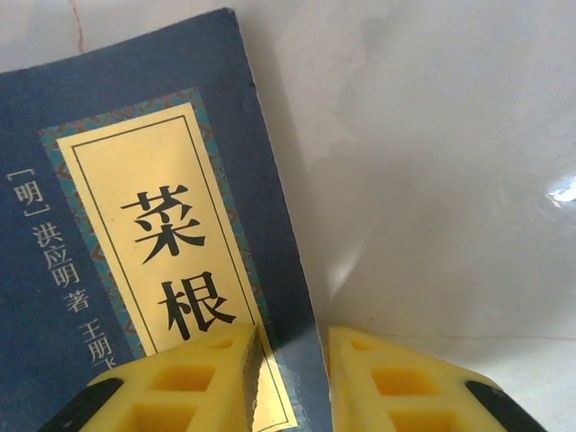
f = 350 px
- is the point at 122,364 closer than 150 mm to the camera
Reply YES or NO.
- YES
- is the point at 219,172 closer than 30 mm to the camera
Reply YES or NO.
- NO
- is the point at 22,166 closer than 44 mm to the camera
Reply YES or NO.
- NO
